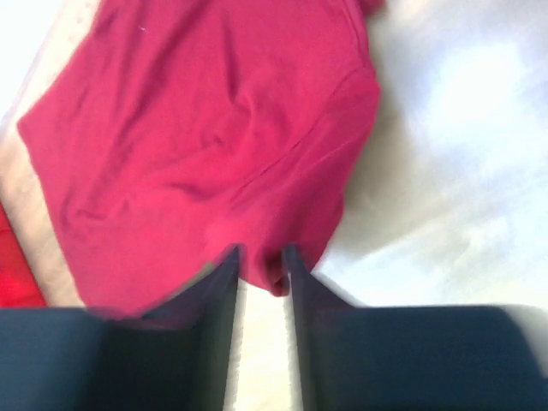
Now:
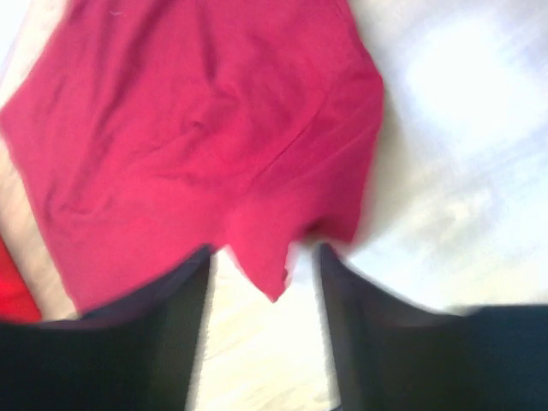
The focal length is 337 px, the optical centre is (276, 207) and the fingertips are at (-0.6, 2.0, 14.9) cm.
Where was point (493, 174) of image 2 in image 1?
[510, 201]
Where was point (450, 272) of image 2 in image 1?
[465, 296]
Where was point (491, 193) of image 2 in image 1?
[507, 221]
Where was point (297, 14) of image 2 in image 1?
[315, 32]
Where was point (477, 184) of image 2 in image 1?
[493, 211]
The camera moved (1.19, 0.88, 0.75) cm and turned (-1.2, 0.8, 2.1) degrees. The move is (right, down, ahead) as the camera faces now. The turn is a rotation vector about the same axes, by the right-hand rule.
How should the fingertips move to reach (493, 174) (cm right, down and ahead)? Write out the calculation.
Same point in image 1: (510, 201)
Lens distortion: small
With the camera's turn undone = (510, 201) rotated by (1.2, -0.8, -2.1) degrees = (503, 186)
Disparity in y = 186 - 174 = 12 px
Pixels from centre = 186 - 207 = -21 px
Depth = (focal length * move down - pixels from centre * move ahead) / disparity = (337 * 0.88 - (-21) * 0.75) / 12 = (296.56 - (-15.75)) / 12 = 312.31 / 12 = 26.0 cm
Right of the camera ≈ 16.9 cm
Down from the camera ≈ -2.6 cm
From the fingertips = (right, down, depth) - fingertips = (16.9, -2.6, 26.0) - (-0.6, 2.0, 14.9) = (17.5, -4.6, 11.1) cm
Between the fingers? no
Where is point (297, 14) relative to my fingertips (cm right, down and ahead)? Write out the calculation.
Same point in image 1: (315, 32)
Lens distortion: small
With the camera's turn undone = (315, 32) rotated by (1.2, -0.8, -2.1) degrees = (304, 22)
Disparity in y = 22 - 14 = 8 px, too small to triangulate
Depth by eye ≈ 30.2 cm
Right of the camera ≈ 1.9 cm
Down from the camera ≈ -17.5 cm
From the fingertips = (right, down, depth) - fingertips = (1.9, -17.5, 30.2) - (-0.6, 2.0, 14.9) = (2.5, -19.5, 15.3) cm
Between the fingers? no
